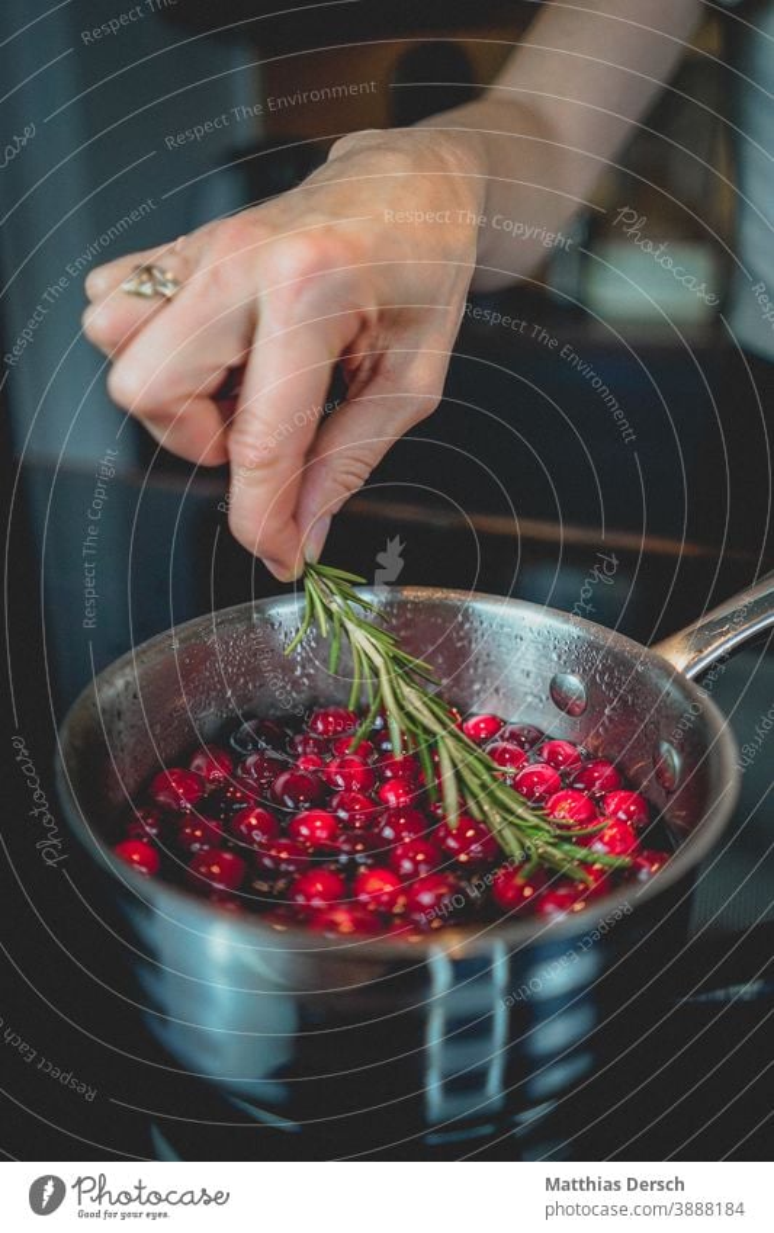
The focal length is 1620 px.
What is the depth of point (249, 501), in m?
0.42
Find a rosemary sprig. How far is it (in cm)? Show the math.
Position in the image: (429, 726)
Edge pixels: (304, 572), (583, 880)
Apparent span = sqrt((583 - 304)**2 + (880 - 572)**2) = 416 px
Real span ~ 11.5 cm
Depth = focal length * real span / apparent span = 1620 * 11.5 / 416 = 44.8 cm
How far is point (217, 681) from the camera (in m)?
0.47
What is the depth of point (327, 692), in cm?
48.6
